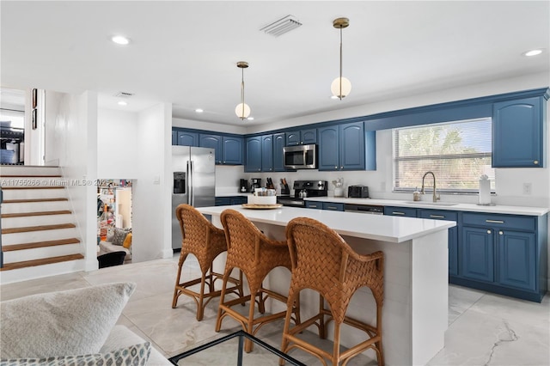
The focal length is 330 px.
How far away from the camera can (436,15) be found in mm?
2375

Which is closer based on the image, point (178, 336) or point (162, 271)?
point (178, 336)

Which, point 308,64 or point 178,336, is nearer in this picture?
point 178,336

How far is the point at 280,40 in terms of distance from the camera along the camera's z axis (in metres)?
2.80

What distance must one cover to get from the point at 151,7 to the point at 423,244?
2407 millimetres

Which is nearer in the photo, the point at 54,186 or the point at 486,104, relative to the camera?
the point at 486,104

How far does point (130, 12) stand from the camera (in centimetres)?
234

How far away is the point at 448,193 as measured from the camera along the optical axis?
14.3 ft

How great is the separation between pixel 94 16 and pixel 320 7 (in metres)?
1.64

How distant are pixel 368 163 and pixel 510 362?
128 inches

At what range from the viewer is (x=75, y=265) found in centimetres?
432

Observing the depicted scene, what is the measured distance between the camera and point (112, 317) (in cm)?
88

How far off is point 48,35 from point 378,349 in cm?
345

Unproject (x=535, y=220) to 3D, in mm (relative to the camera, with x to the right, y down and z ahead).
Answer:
(2537, 364, 3199)

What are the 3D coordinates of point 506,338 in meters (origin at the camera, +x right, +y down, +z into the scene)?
(1.75, 1.18, 2.49)

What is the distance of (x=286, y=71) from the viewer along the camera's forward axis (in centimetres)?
358

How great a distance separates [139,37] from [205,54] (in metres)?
0.60

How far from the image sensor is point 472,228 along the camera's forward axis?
360 cm

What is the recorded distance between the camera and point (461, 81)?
153 inches

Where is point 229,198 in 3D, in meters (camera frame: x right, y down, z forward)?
(-0.90, 0.31, 6.42)

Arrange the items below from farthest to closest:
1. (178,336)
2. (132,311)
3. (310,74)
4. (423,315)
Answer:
(310,74), (132,311), (178,336), (423,315)

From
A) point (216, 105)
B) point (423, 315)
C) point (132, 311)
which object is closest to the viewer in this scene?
point (423, 315)

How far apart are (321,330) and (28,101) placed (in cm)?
894
